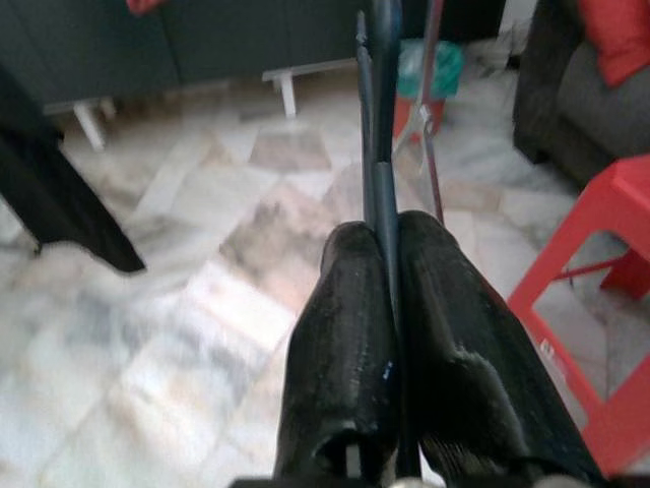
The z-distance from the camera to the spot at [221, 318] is 98 cm.
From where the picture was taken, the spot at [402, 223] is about 9 cm away.
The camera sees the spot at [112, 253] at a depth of 87 cm.
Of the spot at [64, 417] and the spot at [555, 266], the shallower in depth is the spot at [555, 266].
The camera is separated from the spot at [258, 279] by 105 cm.
